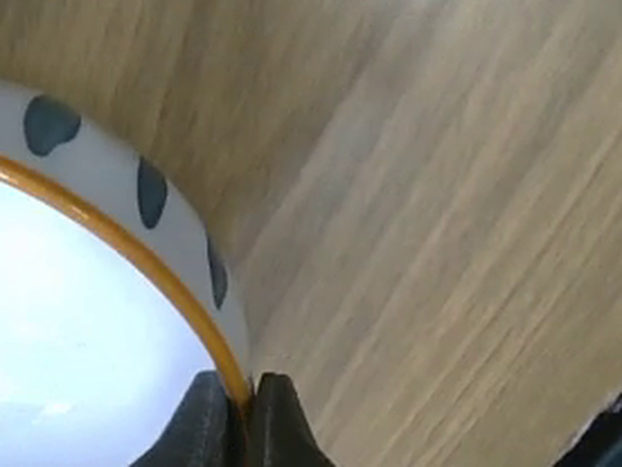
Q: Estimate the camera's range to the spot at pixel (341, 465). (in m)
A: 0.216 m
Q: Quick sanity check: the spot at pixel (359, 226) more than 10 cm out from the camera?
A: Yes
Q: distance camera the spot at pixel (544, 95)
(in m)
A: 0.167 m
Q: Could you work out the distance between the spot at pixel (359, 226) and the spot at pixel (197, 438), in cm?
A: 8.0 cm
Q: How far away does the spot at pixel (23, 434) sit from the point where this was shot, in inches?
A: 7.0 in
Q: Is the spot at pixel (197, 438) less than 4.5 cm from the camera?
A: No
